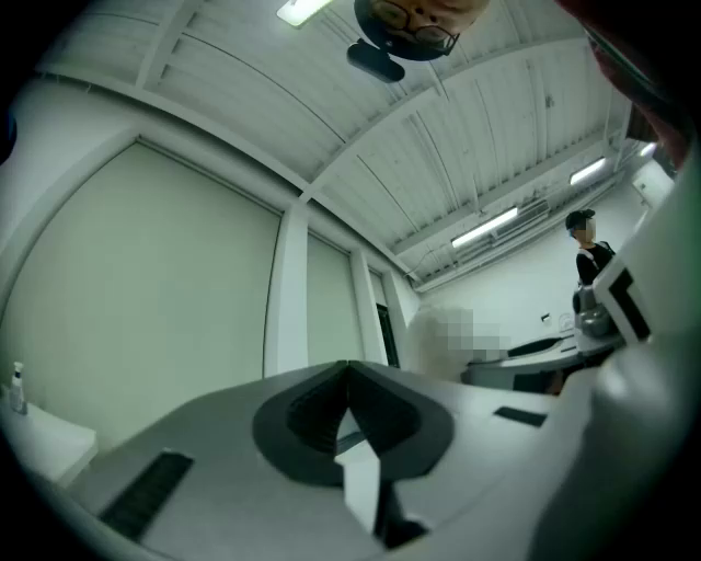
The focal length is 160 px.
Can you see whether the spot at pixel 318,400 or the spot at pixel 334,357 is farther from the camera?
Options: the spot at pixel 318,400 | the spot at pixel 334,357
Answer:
the spot at pixel 334,357
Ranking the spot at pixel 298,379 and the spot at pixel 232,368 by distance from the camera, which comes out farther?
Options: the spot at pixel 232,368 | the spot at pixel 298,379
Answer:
the spot at pixel 232,368
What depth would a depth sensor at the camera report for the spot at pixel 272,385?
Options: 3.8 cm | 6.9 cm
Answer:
6.9 cm
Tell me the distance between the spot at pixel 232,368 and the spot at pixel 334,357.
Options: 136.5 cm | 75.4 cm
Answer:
75.4 cm
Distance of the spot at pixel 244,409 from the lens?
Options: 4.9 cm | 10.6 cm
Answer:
4.9 cm
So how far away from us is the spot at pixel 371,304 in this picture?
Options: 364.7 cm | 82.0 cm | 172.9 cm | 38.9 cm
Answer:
172.9 cm
